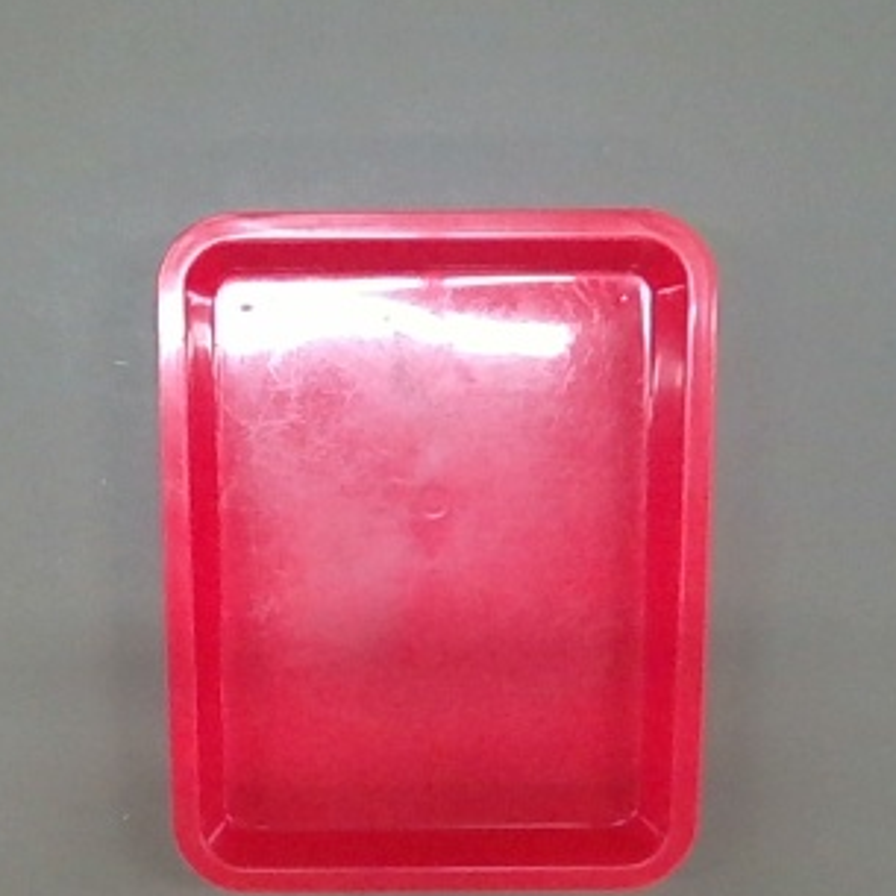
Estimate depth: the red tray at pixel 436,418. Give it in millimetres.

Close to 570 millimetres.

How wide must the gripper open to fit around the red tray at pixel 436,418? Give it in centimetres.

26.0 centimetres or so.

